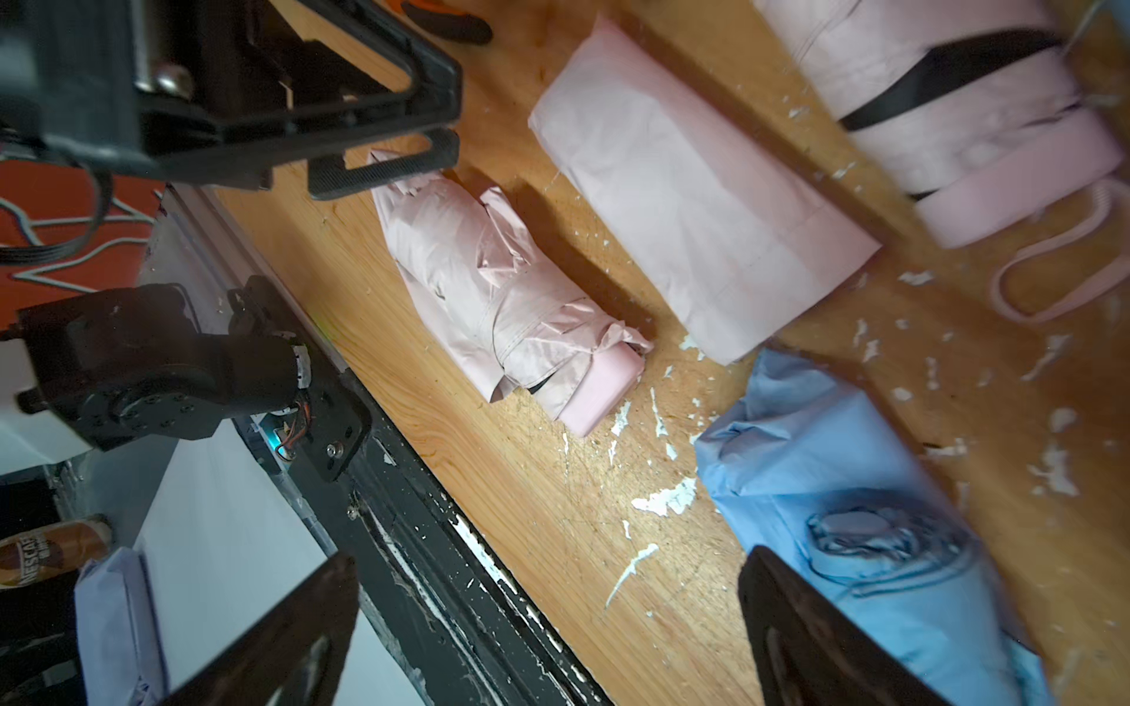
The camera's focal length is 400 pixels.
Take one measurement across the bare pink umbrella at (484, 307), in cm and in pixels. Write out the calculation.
Actual size ~ 9.0 cm
Edges: (444, 347), (542, 251)
Size in pixels = sqrt((542 - 444)**2 + (347 - 251)**2) = 137 px
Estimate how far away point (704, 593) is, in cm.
21.7
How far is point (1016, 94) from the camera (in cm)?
14.3
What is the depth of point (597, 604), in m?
0.24
